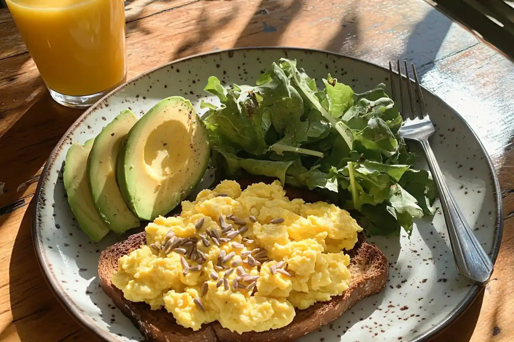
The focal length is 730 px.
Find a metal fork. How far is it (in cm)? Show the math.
Pixel: (452, 213)
Endpoints: (389, 62), (481, 285)
Span in the image = √((481 − 389)² + (285 − 62)²) = 241 px
Physical span ≈ 13.9 cm
Distance = focal length × physical span / span in the image = 730 × 13.9 / 241 = 42.1 cm
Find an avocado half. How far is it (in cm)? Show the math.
Pixel: (162, 158)
Endpoints: (139, 217), (186, 100)
Span in the image = √((186 − 139)² + (217 − 100)²) = 126 px
Physical span ≈ 7.7 cm
Distance = focal length × physical span / span in the image = 730 × 7.7 / 126 = 44.6 cm
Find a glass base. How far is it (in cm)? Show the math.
Pixel: (77, 99)
Endpoints: (53, 99), (113, 88)
Span in the image = √((113 − 53)² + (99 − 88)²) = 61 px
Physical span ≈ 4.3 cm
Distance = focal length × physical span / span in the image = 730 × 4.3 / 61 = 51.5 cm
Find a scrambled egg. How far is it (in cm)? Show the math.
Pixel: (241, 258)
Endpoints: (114, 277), (354, 242)
Span in the image = √((354 − 114)² + (277 − 242)²) = 243 px
Physical span ≈ 13.0 cm
Distance = focal length × physical span / span in the image = 730 × 13.0 / 243 = 39.1 cm
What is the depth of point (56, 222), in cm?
42.4
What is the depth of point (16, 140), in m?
0.495
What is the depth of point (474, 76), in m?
0.543
